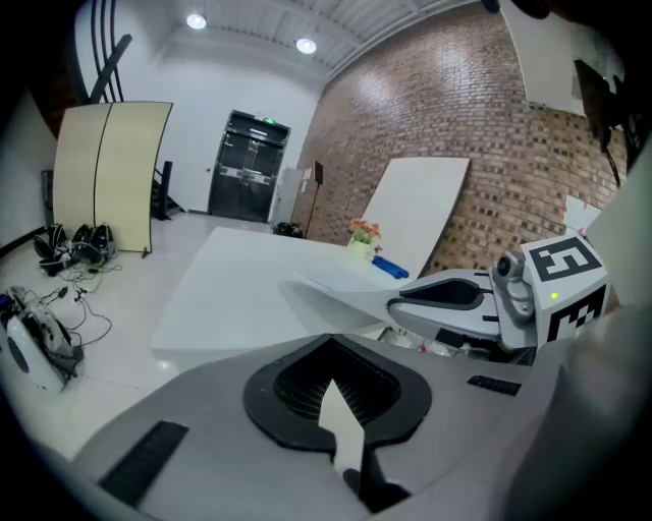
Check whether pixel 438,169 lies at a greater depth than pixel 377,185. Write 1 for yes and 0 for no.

0

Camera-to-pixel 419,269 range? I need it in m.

1.05 m.

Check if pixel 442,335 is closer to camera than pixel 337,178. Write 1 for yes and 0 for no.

1

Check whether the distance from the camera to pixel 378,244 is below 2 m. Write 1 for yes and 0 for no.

1

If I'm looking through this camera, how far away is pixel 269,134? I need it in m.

3.84 m.

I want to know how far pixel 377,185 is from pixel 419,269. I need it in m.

1.27 m.

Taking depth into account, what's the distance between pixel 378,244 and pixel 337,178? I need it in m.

1.75 m.

